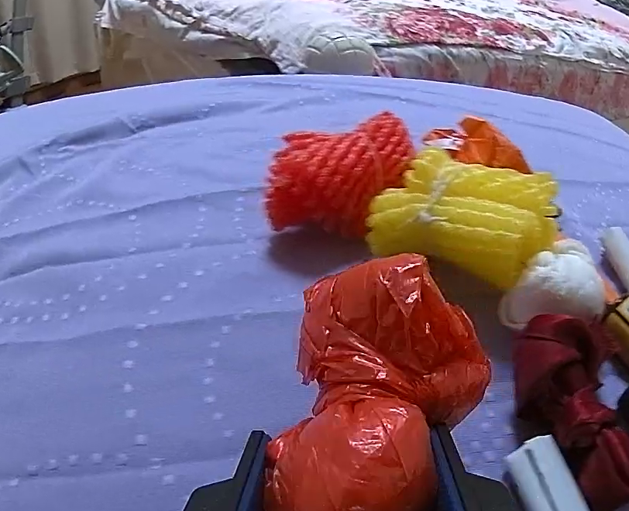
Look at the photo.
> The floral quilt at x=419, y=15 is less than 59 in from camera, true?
yes
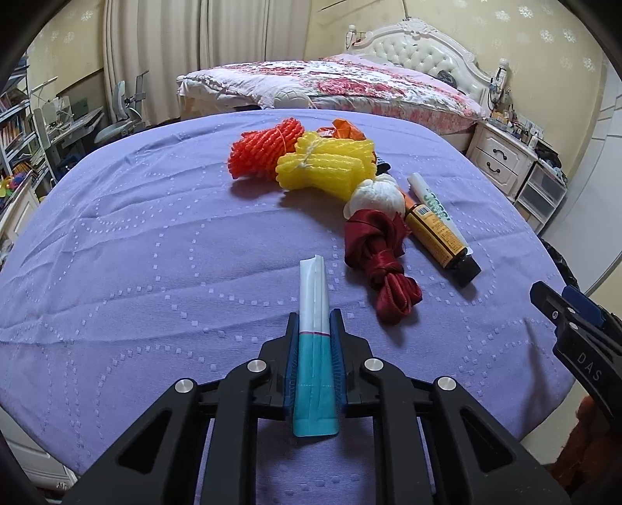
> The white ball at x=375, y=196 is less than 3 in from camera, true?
no
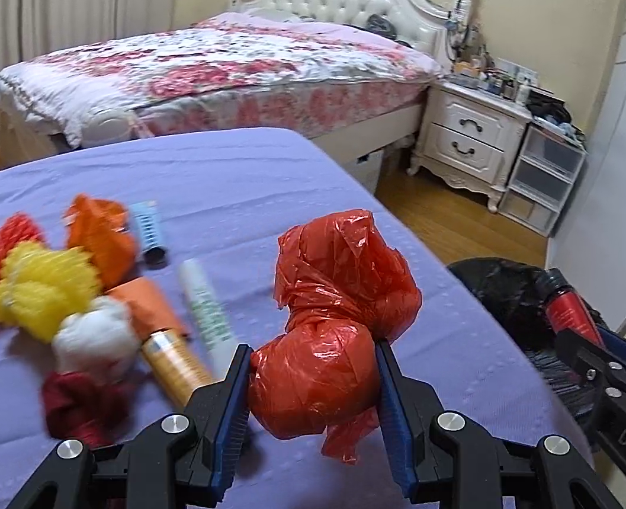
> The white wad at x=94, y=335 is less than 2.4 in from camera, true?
no
